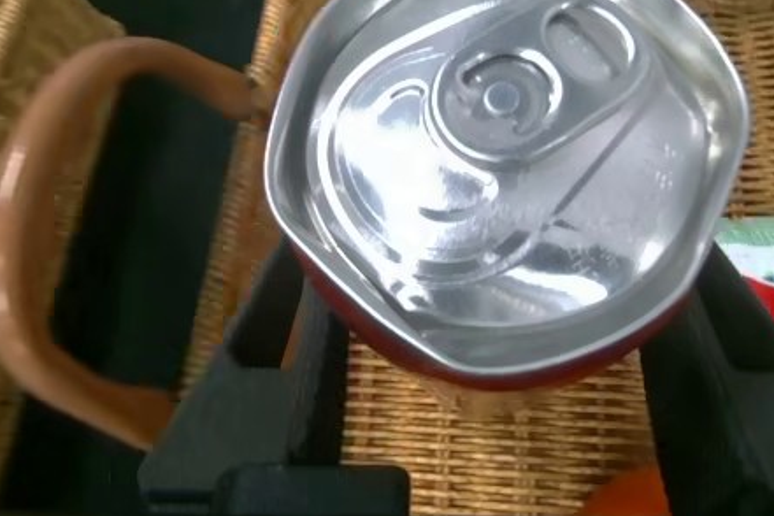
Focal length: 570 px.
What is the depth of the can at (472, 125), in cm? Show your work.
Physical size ≈ 7.3 cm
Opposite edges: (331, 0), (676, 306)
Size in the image = sqrt((676 - 331)^2 + (306 - 0)^2) = 461 px
Distance from the camera = focal length * physical size / size in the image = 570 * 7.3 / 461 = 9.0 cm
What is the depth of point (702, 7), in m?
0.27
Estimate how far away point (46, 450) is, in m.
0.23
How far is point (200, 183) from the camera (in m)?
0.27
